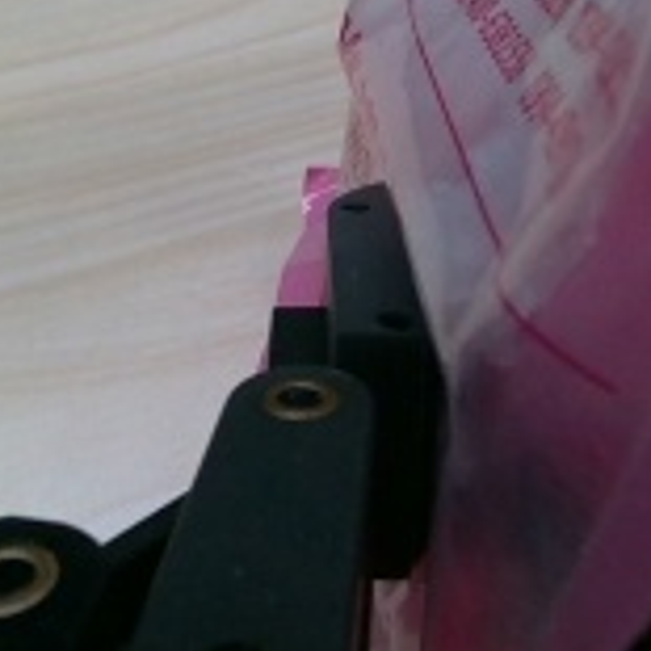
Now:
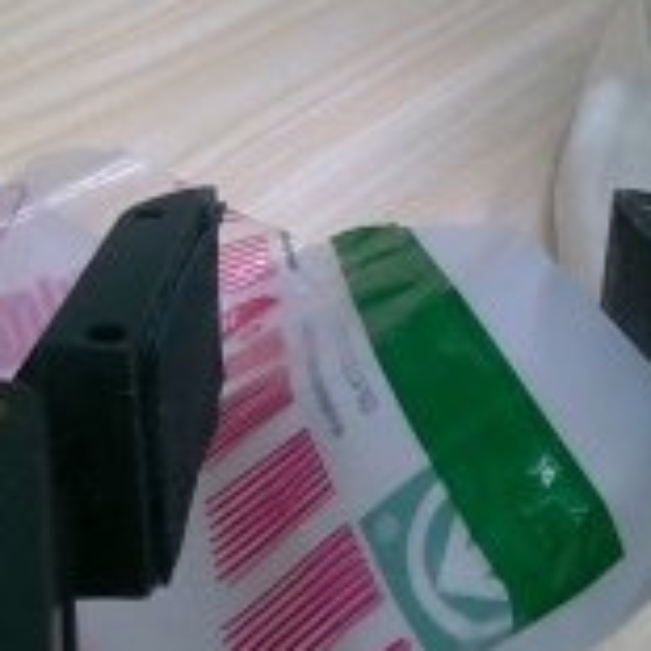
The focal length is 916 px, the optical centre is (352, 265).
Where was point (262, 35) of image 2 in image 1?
out of view
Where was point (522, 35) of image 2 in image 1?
out of view
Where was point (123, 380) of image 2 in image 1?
on the gripper
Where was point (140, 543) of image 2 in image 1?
on the gripper
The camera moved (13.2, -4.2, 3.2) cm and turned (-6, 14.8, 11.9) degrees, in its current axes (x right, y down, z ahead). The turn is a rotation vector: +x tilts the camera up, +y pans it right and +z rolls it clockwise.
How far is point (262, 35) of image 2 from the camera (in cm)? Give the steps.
In image 1: out of view, so can't triangulate
Estimated depth ≈ 24.3 cm
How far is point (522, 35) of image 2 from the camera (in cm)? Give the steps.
In image 1: out of view, so can't triangulate
Estimated depth ≈ 25.3 cm
